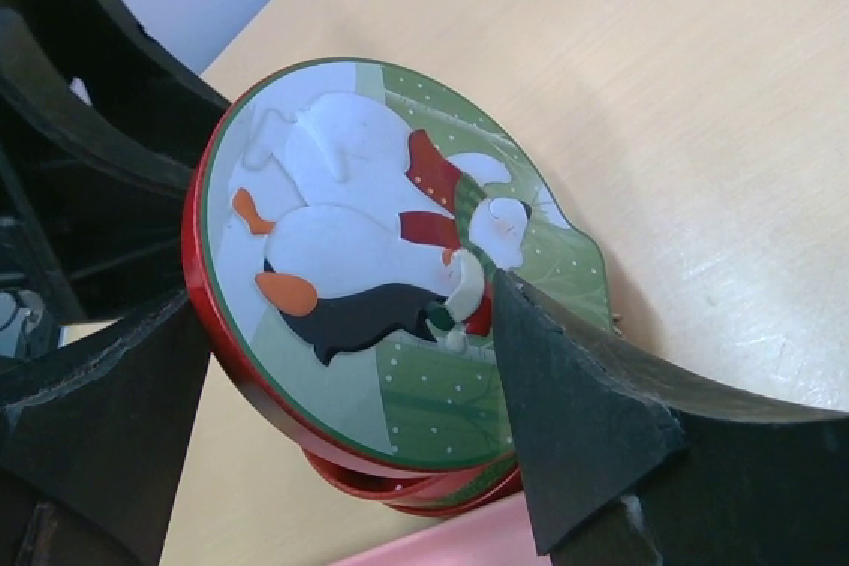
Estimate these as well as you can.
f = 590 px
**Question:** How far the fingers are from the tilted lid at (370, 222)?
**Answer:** 0.018 m from the fingertips.

